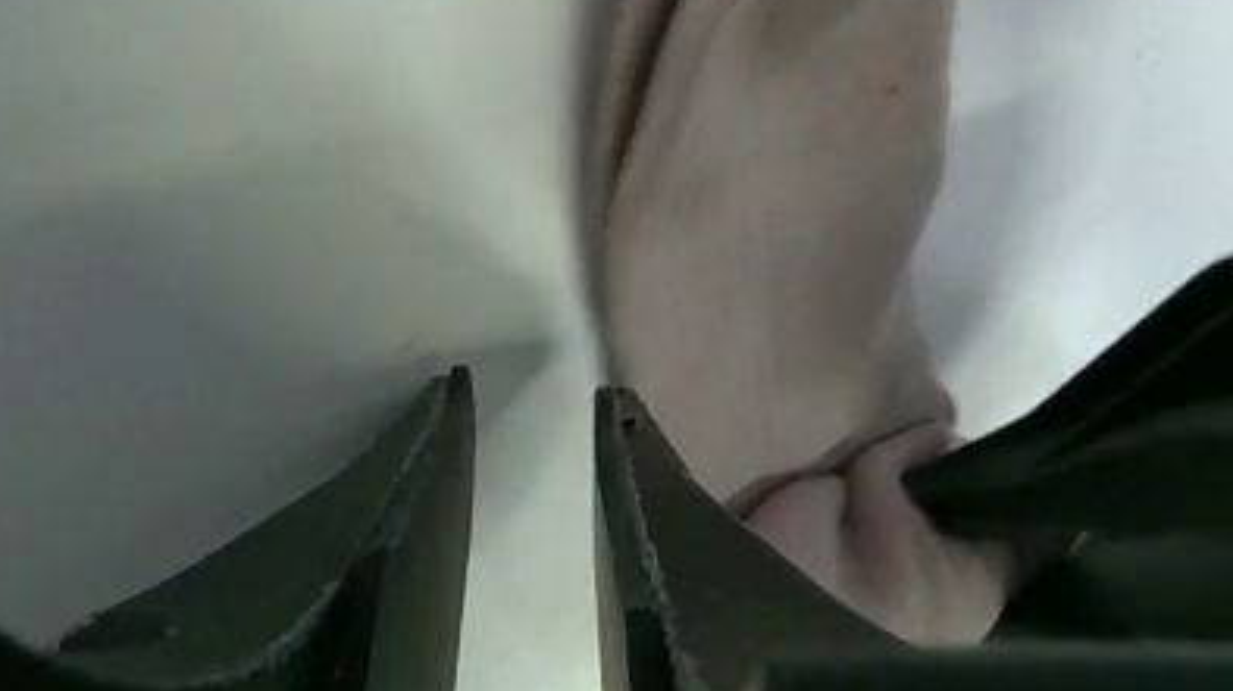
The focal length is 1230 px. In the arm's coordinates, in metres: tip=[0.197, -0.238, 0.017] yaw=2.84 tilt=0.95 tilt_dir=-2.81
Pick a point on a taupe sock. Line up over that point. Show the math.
Taupe sock: pixel (768, 129)
Going straight down, the gripper lands at: (473, 383)
Gap right in the image ≈ 0.051 m
Gap up in the image ≈ 0.025 m
Image right, in the arm's axes = (cos(yaw), sin(yaw)) = (cos(2.84), sin(2.84)) = (-0.955, 0.297)
Image up, in the arm's axes = (-sin(yaw), cos(yaw)) = (-0.297, -0.955)
Move = gap right × image right + gap up × image up = 0.051 × (-0.955, 0.297) + 0.025 × (-0.297, -0.955) = (-0.056, -0.009) m
Goal = tip + move = (0.197, -0.238) + (-0.056, -0.009) = (0.141, -0.247) m
Distance to move = √((-0.056)² + (-0.009)²) = 0.057 m
Already lined up (within 0.02 m)? 0.057 ≥ 0.02, so no
